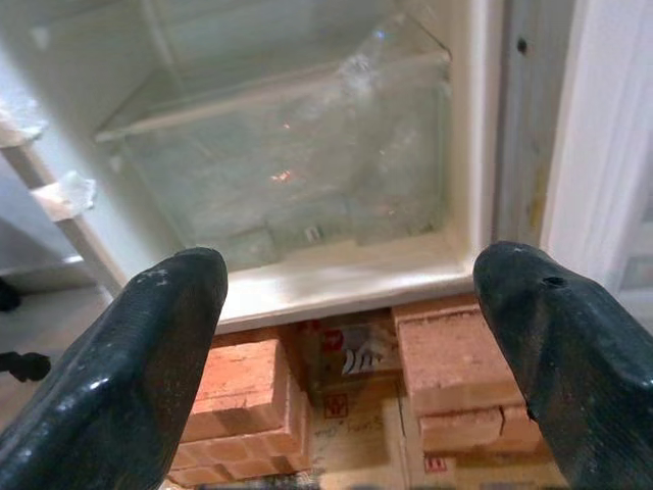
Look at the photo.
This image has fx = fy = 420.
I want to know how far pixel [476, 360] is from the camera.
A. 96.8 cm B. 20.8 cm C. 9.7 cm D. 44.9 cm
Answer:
D
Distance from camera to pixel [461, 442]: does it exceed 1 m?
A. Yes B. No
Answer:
B
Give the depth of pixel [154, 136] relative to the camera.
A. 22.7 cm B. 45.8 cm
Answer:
B
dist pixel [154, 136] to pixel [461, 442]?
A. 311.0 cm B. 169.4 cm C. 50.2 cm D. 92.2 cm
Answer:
C
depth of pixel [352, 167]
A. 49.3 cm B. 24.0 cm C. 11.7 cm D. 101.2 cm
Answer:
A
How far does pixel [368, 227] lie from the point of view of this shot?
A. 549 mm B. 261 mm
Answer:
A
